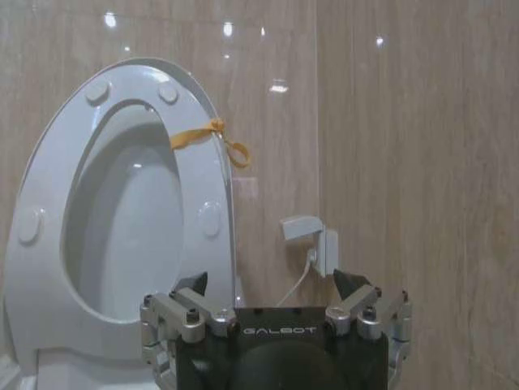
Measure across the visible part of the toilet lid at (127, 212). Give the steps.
True span ≈ 36.3 cm
Endpoints: (12, 217), (231, 208)
Span in pixels = sqrt((231 - 12)^2 + (217 - 208)^2) = 219 px
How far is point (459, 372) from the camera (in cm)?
37.0
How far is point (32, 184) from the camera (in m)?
0.451
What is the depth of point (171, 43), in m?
0.847
